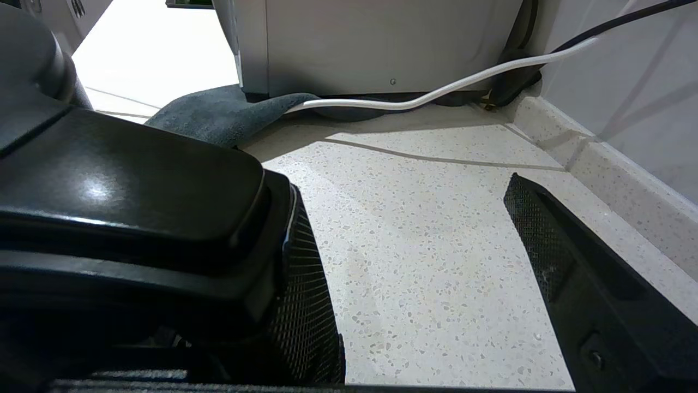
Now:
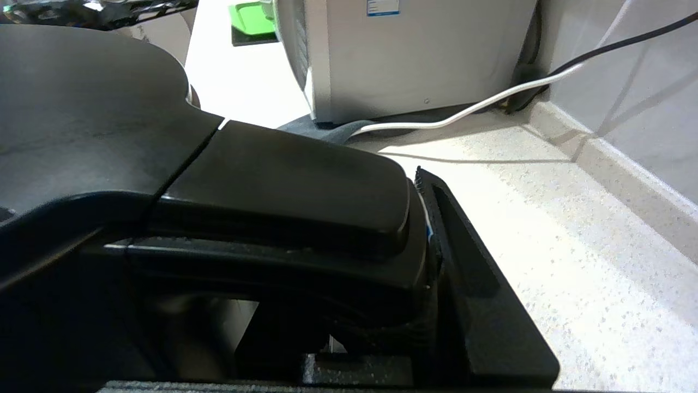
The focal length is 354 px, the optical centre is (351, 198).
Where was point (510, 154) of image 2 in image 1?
[492, 155]
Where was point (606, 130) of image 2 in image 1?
[612, 132]
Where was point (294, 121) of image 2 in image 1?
[218, 89]
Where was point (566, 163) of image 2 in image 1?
[558, 171]
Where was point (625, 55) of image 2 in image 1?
[646, 36]
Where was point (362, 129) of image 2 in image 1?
[303, 104]
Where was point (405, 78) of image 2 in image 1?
[367, 44]
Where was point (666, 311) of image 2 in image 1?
out of view
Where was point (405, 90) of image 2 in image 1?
[366, 61]
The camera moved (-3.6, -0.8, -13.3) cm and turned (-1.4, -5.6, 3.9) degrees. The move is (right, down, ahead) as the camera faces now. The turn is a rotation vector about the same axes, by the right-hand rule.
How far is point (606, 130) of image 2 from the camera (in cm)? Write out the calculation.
Match in image 1: (612, 132)
Lens distortion: small
Corrected for the turn = (612, 132) rotated by (1.4, 5.6, -3.9) degrees = (665, 97)
Disparity in x = 665 − 606 = 59 px
Pixels from centre = 665 − 351 = 314 px
Depth = (focal length × move right − pixels from centre × move ahead) ÷ disparity = (354 × (-3.6) − 314 × (-13.3)) ÷ 59 = (-1274.4 − (-4176.2)) ÷ 59 = 2901.8 ÷ 59 = 49.2 cm
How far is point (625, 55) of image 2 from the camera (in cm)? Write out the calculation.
Match in image 1: (646, 36)
Lens distortion: small
Corrected for the turn = (646, 36) rotated by (1.4, 5.6, -3.9) degrees = (701, -14)
Disparity in x = 701 − 625 = 76 px
Pixels from centre = 701 − 351 = 350 px
Depth = (focal length × move right − pixels from centre × move ahead) ÷ disparity = (354 × (-3.6) − 350 × (-13.3)) ÷ 76 = (-1274.4 − (-4655)) ÷ 76 = 3380.6 ÷ 76 = 44.5 cm
